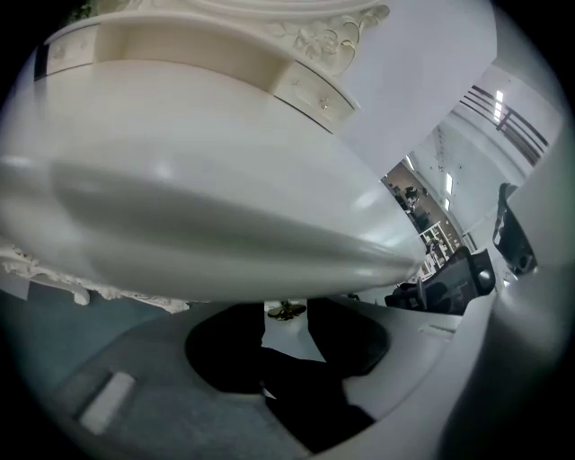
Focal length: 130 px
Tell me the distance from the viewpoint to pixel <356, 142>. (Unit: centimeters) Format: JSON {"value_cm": 46.1}
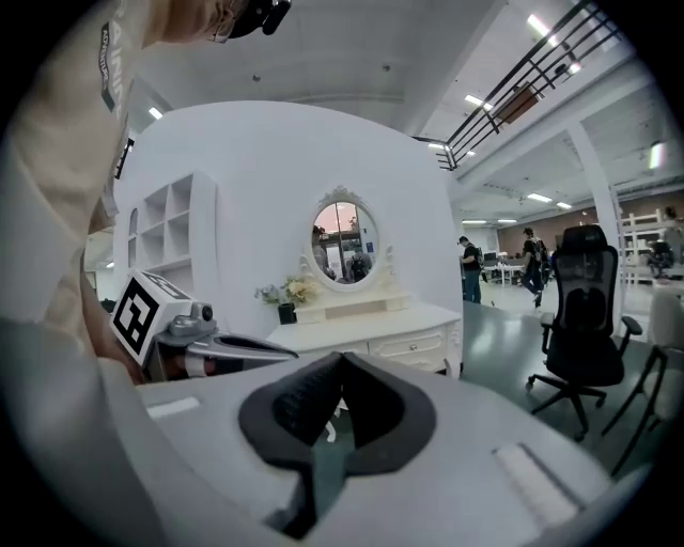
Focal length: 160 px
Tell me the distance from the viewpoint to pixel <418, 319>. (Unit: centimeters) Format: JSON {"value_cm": 76.0}
